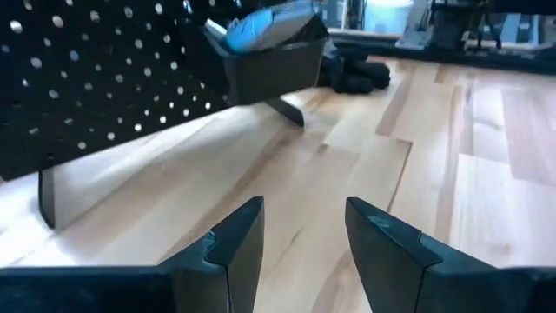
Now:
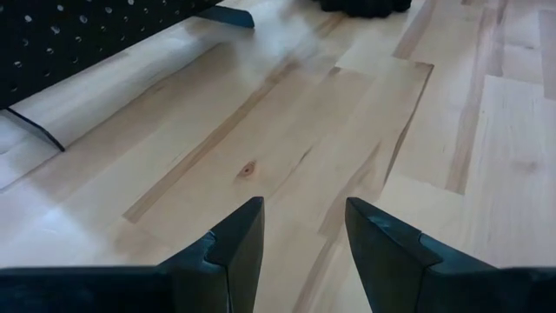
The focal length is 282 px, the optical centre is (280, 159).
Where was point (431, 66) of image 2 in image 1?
[410, 144]
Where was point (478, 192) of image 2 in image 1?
hidden
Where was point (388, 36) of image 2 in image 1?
[371, 112]
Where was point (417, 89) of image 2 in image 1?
[398, 167]
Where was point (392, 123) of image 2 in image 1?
[376, 203]
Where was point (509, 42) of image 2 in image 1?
[477, 120]
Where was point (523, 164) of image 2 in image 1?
[497, 247]
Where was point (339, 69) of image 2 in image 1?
[326, 147]
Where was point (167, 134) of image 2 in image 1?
[165, 212]
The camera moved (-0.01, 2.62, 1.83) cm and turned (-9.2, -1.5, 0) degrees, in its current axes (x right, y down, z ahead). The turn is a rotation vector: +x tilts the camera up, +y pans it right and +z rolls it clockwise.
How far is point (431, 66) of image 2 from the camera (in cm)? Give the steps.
Match in image 1: (410, 144)
Lens distortion: small
Without the rotation = (410, 144) rotated by (9.2, 1.5, 0) degrees = (422, 97)
Parallax in y = 97 - 66 = 31 px
Pixels from centre = 97 - 159 = -62 px
Depth = (focal length · move down - pixels from centre · move ahead) / parallax = (282 · 2.62 - (-62) · 1.83) / 31 = (738.84 - (-113.46)) / 31 = 852.3 / 31 = 27.5 cm
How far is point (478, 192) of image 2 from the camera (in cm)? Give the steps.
Match in image 1: hidden, so can't triangulate
Depth by eye ≈ 16.8 cm
